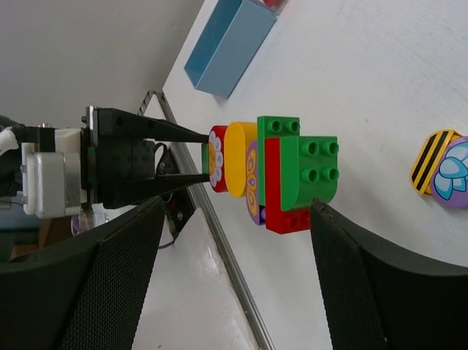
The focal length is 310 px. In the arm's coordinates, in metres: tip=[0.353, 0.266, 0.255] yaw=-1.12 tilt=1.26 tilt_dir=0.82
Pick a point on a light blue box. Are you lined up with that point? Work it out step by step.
Light blue box: at (239, 25)
Where the gripper would land if lowered straight down: (301, 209)
Offset right in the image ≈ -0.208 m
Offset up in the image ≈ 0.307 m
Image right, in the arm's axes = (cos(yaw), sin(yaw)) = (cos(-1.12), sin(-1.12)) = (0.436, -0.900)
Image up, in the arm's axes = (-sin(yaw), cos(yaw)) = (0.900, 0.436)
Move = offset right · image right + offset up · image up = -0.208 · (0.436, -0.900) + 0.307 · (0.900, 0.436) = (0.186, 0.321) m
Target = tip + move = (0.353, 0.266) + (0.186, 0.321) = (0.539, 0.587) m
Distance to move = √(0.186² + 0.321²) = 0.371 m
Lined up (within 0.02 m)? 0.371 ≥ 0.02, so no
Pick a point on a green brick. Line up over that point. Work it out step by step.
Green brick: at (308, 157)
Where the gripper would land if lowered straight down: (301, 209)
Offset right in the image ≈ 0.009 m
Offset up in the image ≈ 0.030 m
Image right, in the arm's axes = (cos(yaw), sin(yaw)) = (cos(-1.12), sin(-1.12)) = (0.436, -0.900)
Image up, in the arm's axes = (-sin(yaw), cos(yaw)) = (0.900, 0.436)
Move = offset right · image right + offset up · image up = 0.009 · (0.436, -0.900) + 0.030 · (0.900, 0.436) = (0.031, 0.005) m
Target = tip + move = (0.353, 0.266) + (0.031, 0.005) = (0.384, 0.271) m
Distance to move = √(0.031² + 0.005²) = 0.031 m
Lined up before the move (within 0.02 m)? 0.031 ≥ 0.02, so no
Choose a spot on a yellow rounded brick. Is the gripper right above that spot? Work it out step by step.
Yellow rounded brick: at (241, 134)
Where the gripper would land if lowered straight down: (301, 209)
Offset right in the image ≈ -0.059 m
Offset up in the image ≈ 0.062 m
Image right, in the arm's axes = (cos(yaw), sin(yaw)) = (cos(-1.12), sin(-1.12)) = (0.436, -0.900)
Image up, in the arm's axes = (-sin(yaw), cos(yaw)) = (0.900, 0.436)
Move = offset right · image right + offset up · image up = -0.059 · (0.436, -0.900) + 0.062 · (0.900, 0.436) = (0.030, 0.080) m
Target = tip + move = (0.353, 0.266) + (0.030, 0.080) = (0.383, 0.346) m
Distance to move = √(0.030² + 0.080²) = 0.085 m
Lined up (within 0.02 m)? 0.085 ≥ 0.02, so no
